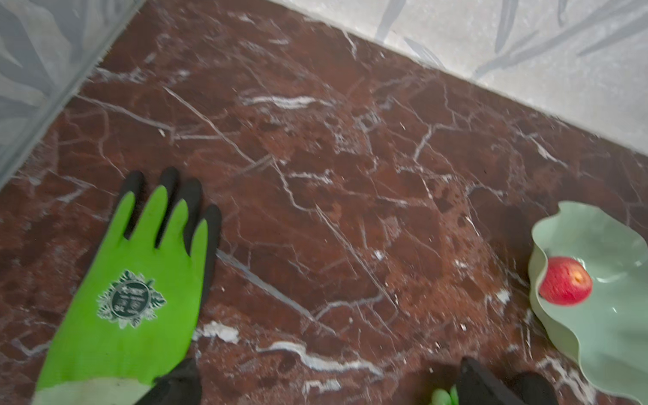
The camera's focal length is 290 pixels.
Input: Which would the camera see as farther away: the point at x=554, y=172 or the point at x=271, y=104? Tell me briefly.
Output: Farther: the point at x=554, y=172
Input: Let me check the distance from the point at x=218, y=322 to the point at x=625, y=149. Tell me briefly.
Output: Roughly 82.2 centimeters.
Input: Depth of the point at x=3, y=355 from the viewer? Tell me briefly.
Output: 21.9 centimeters from the camera.
Input: The point at x=573, y=6 to the point at x=621, y=323, how far? Tell me briefly.
Output: Estimated: 44.5 centimeters.
